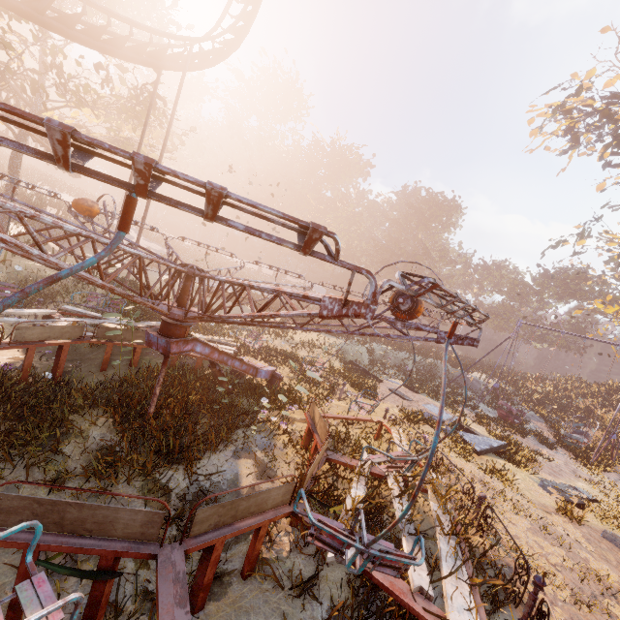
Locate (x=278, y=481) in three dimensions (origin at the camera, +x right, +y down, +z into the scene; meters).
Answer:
(-0.61, 3.33, 6.00)

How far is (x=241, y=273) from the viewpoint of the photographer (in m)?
52.8

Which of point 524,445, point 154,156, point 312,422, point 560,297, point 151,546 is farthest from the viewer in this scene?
point 560,297

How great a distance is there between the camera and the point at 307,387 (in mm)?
11867

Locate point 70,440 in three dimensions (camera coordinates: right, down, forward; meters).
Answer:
(-4.10, 2.23, 5.30)

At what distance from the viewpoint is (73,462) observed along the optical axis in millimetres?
5168

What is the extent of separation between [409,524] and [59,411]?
6461 mm

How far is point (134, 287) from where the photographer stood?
631 inches

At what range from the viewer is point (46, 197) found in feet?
107

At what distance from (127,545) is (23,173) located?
55.7 metres

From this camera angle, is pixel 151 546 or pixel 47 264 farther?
pixel 47 264

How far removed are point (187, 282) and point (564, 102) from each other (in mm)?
28994

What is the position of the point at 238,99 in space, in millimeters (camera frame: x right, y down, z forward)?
(-14470, -42820, 63000)

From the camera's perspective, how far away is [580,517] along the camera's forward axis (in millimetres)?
8781

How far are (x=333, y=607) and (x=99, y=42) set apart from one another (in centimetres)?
1798

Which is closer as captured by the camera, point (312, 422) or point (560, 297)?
point (312, 422)

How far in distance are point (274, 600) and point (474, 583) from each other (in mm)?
2632

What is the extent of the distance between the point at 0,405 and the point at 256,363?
6.13 m

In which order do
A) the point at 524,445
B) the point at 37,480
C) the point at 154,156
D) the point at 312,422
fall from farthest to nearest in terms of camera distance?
1. the point at 154,156
2. the point at 524,445
3. the point at 312,422
4. the point at 37,480

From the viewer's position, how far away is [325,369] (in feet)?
51.6

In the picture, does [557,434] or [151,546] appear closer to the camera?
[151,546]

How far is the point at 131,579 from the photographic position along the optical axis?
12.3ft

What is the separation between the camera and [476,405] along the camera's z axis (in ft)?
66.9
